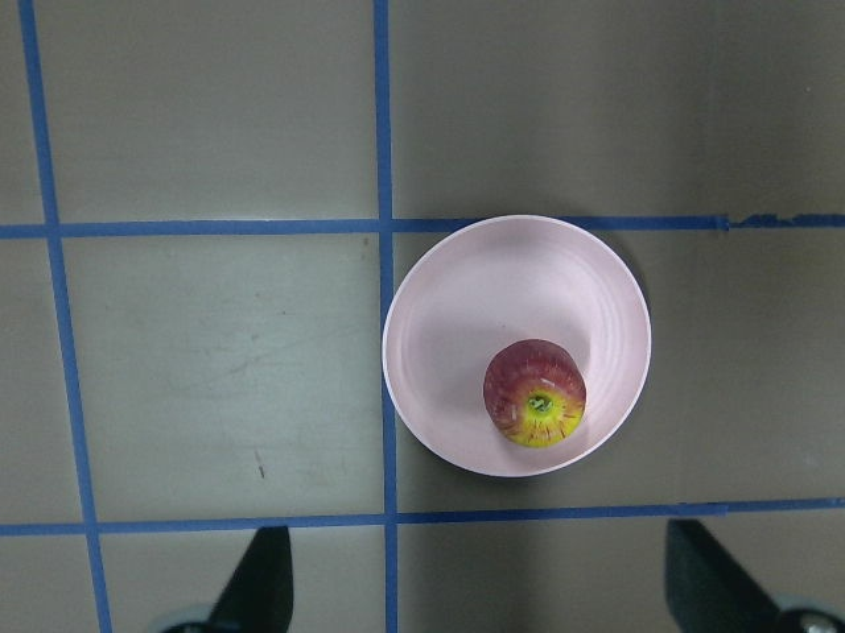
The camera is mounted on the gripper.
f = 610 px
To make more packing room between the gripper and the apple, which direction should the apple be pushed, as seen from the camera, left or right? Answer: Right.
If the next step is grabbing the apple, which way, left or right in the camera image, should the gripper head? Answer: Right.
